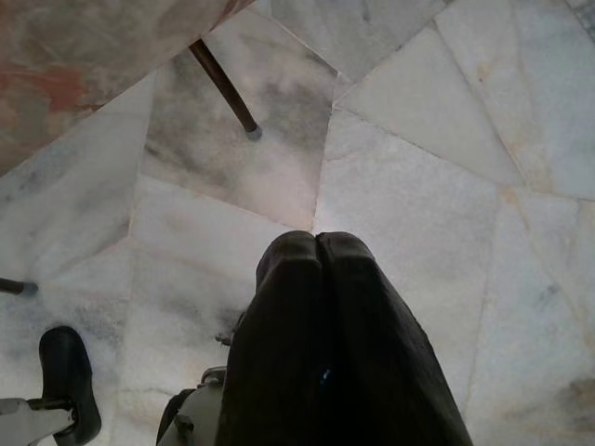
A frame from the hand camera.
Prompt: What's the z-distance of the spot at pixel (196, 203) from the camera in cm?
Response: 64.1 centimeters.

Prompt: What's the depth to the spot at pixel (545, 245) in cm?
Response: 66.9 centimeters.

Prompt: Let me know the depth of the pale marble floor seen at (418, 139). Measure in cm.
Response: 66.5 centimeters.

